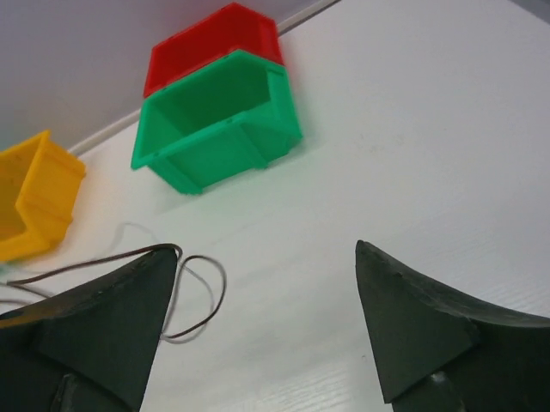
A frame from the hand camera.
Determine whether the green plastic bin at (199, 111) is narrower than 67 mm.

no

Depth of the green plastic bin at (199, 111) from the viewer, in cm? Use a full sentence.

Seen from the camera, the green plastic bin at (199, 111) lies at a depth of 44.7 cm.

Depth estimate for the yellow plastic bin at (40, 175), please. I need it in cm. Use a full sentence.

The distance from the camera to the yellow plastic bin at (40, 175) is 47.9 cm.

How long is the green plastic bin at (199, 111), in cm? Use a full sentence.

The overall length of the green plastic bin at (199, 111) works out to 19.9 cm.

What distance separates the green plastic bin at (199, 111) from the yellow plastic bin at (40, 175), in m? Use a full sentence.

The 3D distance between the green plastic bin at (199, 111) and the yellow plastic bin at (40, 175) comes to 0.251 m.

